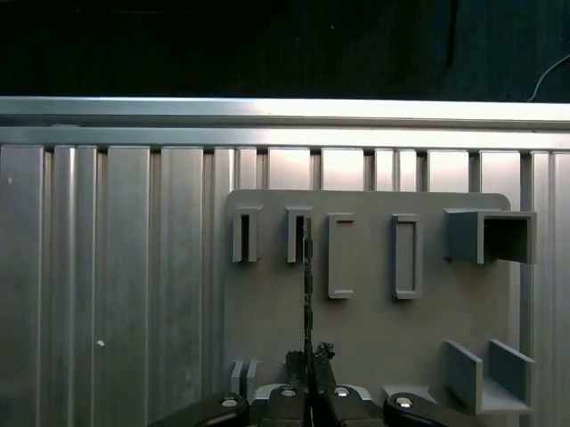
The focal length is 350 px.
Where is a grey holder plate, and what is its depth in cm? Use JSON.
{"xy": [393, 298], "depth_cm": 25.4}
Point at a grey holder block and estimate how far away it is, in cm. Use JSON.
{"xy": [508, 231], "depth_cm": 23.7}
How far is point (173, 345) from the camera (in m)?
0.26
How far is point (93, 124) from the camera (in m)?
0.26
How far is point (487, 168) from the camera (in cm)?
26.1
